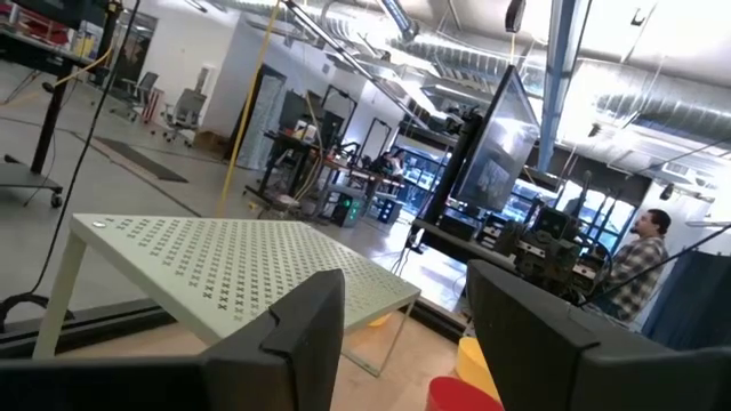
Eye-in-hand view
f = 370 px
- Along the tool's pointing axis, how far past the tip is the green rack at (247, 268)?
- 0.193 meters
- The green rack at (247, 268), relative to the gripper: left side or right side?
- left
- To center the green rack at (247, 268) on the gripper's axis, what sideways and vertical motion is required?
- 0.119 meters left and 0.106 meters down
